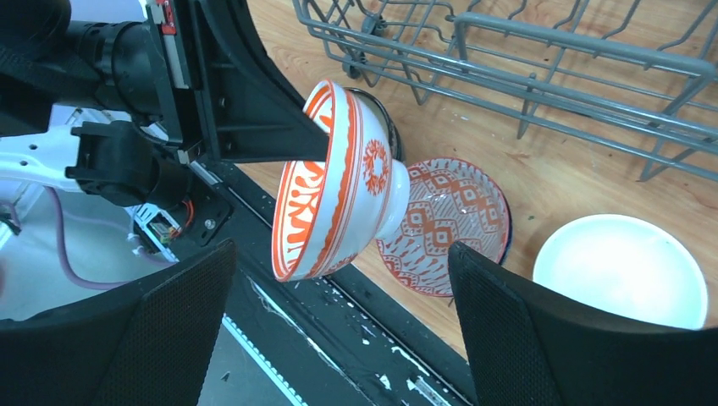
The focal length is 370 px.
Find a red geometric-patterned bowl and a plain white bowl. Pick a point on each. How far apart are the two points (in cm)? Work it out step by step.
Red geometric-patterned bowl: pixel (457, 211), depth ≈ 34.4 cm
Plain white bowl: pixel (614, 262), depth ≈ 31.9 cm
Gap across the image ≈ 14.0 cm
Depth gap = 34.4 − 31.9 = 2.5 cm
Distance = √(gap across the image² + depth gap²) = √(14.0² + 2.5²) = 14.2 cm
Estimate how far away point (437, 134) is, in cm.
42.1
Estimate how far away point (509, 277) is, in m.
0.103
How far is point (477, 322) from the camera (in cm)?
11.4
